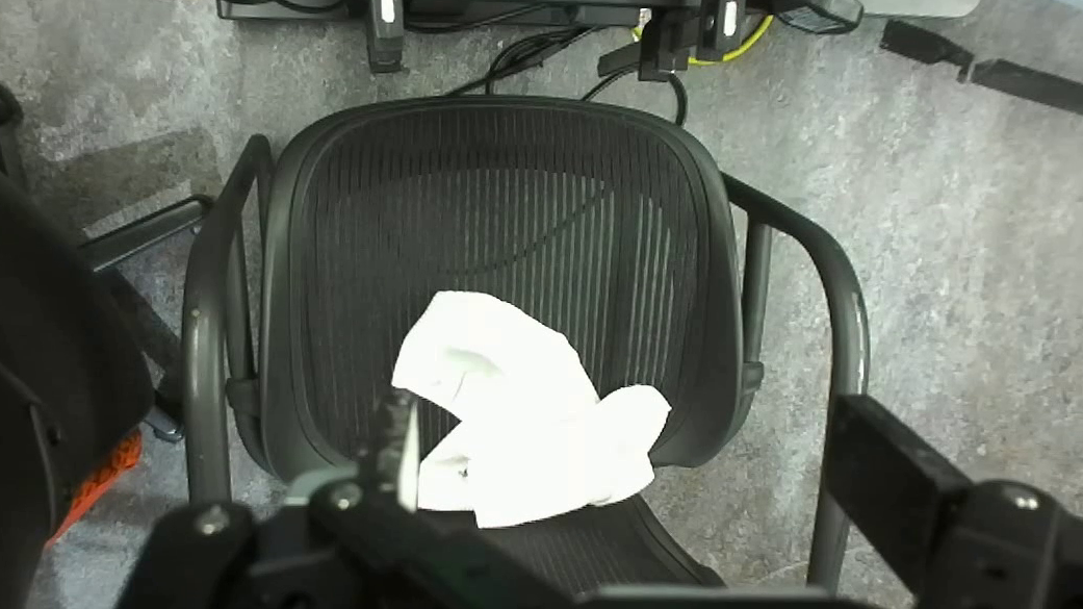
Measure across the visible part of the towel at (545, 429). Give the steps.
Actual size ≈ 30.2 cm
Edge pixels: (392, 382), (649, 461)
Apparent size = √((649 - 392)² + (461 - 382)²) = 269 px
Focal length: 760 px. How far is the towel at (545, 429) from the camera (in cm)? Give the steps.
Depth = focal length · actual size / apparent size = 760 · 30.2 / 269 = 85.3 cm
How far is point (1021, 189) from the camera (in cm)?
135.3
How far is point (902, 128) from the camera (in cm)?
130.1
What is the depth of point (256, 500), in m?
1.362
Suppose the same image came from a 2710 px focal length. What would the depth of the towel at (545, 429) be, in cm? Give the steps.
Depth = focal length · actual size / apparent size = 2710 · 30.2 / 269 = 304.2 cm
